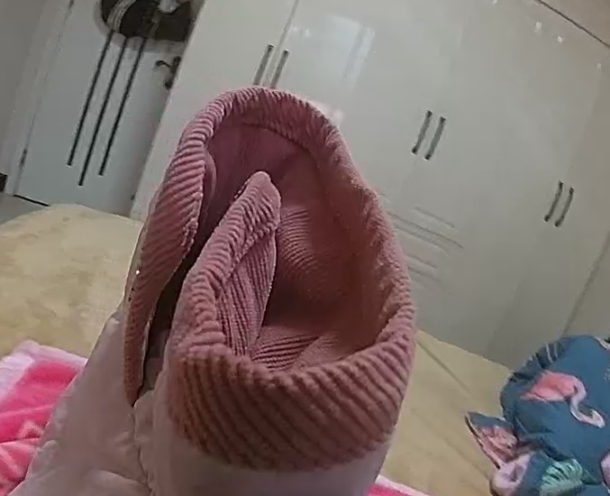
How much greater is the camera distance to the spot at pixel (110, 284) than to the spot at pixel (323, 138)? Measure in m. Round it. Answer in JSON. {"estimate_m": 1.0}
